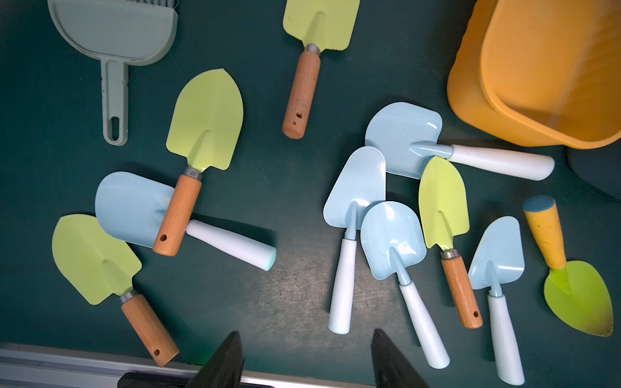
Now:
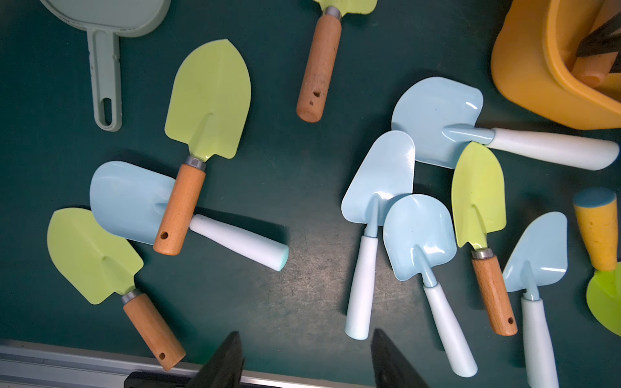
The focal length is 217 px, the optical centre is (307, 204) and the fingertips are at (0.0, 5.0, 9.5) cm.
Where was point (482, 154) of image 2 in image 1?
[444, 167]
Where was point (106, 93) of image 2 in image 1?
[114, 112]
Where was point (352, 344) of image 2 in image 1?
[336, 341]
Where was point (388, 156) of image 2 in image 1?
[363, 168]
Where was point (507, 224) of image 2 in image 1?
[471, 228]
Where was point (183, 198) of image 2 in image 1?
[181, 204]
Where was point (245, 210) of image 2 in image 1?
[237, 216]
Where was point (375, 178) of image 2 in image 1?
[353, 187]
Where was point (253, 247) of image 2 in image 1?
[244, 250]
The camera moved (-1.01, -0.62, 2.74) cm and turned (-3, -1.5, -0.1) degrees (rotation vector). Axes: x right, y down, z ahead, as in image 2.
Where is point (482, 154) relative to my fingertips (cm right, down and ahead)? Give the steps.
Same point in image 1: (444, 167)
Lens distortion: small
With the camera's turn undone = (444, 167) rotated by (3, 1.5, 0.1) degrees = (454, 155)
Shift in x = 454 - 482 = -28 px
Pixels from centre = 454 - 307 = 147 px
Depth = (focal length * move right - pixels from centre * move ahead) / shift = (217 * (-1.01) - 147 * 2.74) / (-28) = (-219.17 - 402.78) / (-28) = -621.95 / (-28) = 22.2 cm
Right of the camera ≈ 17.9 cm
Down from the camera ≈ -4.9 cm
From the fingertips = (right, down, depth) - fingertips = (17.9, -4.9, 22.2) - (0.0, 5.0, 9.5) = (17.9, -9.9, 12.7) cm
Between the fingers? no
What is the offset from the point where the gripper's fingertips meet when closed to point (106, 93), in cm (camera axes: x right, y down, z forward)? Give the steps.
Same point in image 1: (114, 112)
Lens distortion: small
With the camera's turn undone = (114, 112) rotated by (3, 1.5, 0.1) degrees = (120, 100)
Shift in x = 120 - 106 = 14 px
Pixels from centre = 120 - 307 = -187 px
Depth = (focal length * move right - pixels from centre * move ahead) / shift = (217 * (-1.01) - (-187) * 2.74) / 14 = (-219.17 - (-512.38)) / 14 = 293.21 / 14 = 20.9 cm
Right of the camera ≈ -19.3 cm
Down from the camera ≈ -10.1 cm
From the fingertips = (right, down, depth) - fingertips = (-19.3, -10.1, 20.9) - (0.0, 5.0, 9.5) = (-19.3, -15.1, 11.4) cm
Between the fingers? no
